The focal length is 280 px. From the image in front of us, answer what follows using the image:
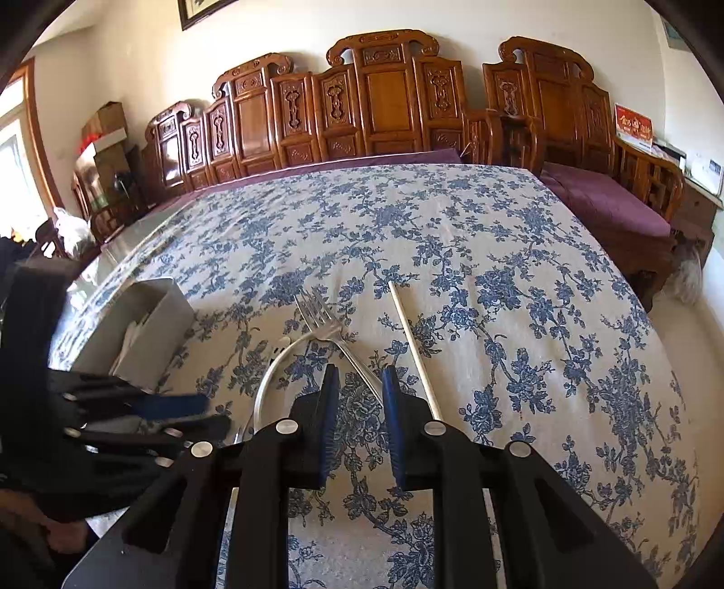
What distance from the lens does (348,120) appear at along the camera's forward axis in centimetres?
108.7

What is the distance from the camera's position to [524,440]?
14.9 cm

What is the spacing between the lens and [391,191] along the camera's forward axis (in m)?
0.478

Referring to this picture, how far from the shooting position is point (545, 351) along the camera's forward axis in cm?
19.3

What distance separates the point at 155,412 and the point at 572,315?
35.8cm

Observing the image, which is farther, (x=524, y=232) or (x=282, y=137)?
(x=282, y=137)

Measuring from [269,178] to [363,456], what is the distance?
49.95 inches

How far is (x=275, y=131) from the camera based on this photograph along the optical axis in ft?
3.843

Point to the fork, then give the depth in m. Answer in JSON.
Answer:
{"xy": [321, 322], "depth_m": 0.260}

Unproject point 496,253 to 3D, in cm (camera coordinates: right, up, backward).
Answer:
(16.1, 6.2, -30.0)

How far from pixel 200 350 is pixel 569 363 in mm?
350

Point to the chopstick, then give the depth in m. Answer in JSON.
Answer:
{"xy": [414, 349], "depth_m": 0.217}

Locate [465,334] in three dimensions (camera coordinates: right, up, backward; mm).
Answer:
(89, -24, -224)

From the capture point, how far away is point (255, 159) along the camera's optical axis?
126.8 cm

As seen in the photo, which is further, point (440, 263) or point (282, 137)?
point (282, 137)

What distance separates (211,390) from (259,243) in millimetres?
247

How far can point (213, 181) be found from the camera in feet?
4.518

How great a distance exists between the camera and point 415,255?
31.8 cm

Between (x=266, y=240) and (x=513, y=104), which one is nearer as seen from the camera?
(x=266, y=240)
